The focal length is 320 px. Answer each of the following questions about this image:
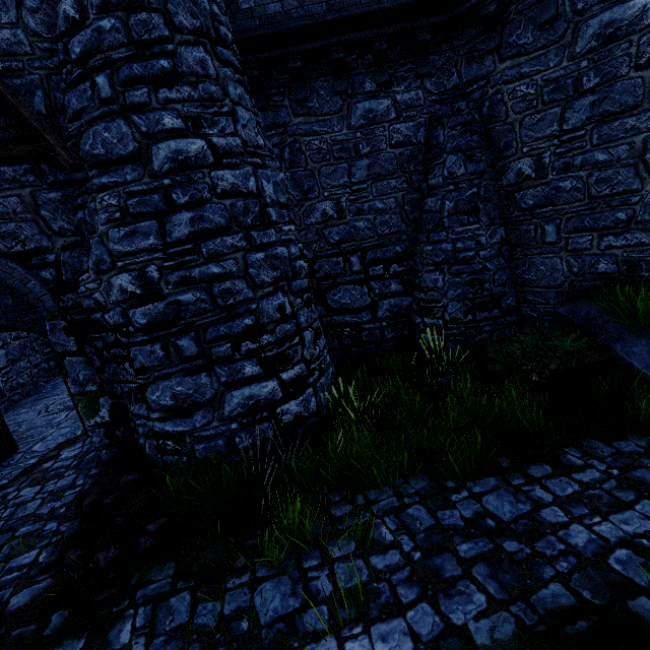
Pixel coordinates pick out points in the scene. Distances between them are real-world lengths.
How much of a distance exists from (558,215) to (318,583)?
8384 mm

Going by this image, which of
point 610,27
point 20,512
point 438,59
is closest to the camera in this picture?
point 20,512

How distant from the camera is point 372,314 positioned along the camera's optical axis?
9.40 metres

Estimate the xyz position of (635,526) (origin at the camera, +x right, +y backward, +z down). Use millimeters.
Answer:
(3190, -3342, 2073)

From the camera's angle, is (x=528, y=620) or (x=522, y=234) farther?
(x=522, y=234)

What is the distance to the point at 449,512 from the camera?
3906 millimetres

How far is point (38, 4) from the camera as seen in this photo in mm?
4965

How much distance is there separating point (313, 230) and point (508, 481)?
703 cm

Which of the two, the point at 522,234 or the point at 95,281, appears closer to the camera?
the point at 95,281

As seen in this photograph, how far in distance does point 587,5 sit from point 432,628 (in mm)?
10007

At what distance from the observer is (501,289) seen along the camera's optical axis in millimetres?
7758

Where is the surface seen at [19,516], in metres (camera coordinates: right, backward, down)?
(-4.88, -5.19, 3.06)

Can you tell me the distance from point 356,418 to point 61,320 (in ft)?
18.5

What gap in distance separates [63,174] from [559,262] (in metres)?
10.1

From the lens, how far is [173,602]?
339 cm

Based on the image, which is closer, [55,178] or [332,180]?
[55,178]

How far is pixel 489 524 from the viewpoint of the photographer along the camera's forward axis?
12.0 ft

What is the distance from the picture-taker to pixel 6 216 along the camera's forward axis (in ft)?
17.7

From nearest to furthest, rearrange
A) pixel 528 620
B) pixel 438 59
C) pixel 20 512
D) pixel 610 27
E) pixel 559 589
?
pixel 528 620 → pixel 559 589 → pixel 20 512 → pixel 610 27 → pixel 438 59

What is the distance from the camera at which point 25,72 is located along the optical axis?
5.09m

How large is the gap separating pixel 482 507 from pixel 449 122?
8149 millimetres

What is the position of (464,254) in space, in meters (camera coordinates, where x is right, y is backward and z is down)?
(3.31, -7.70, -1.67)

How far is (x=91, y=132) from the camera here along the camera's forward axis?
5.02 meters
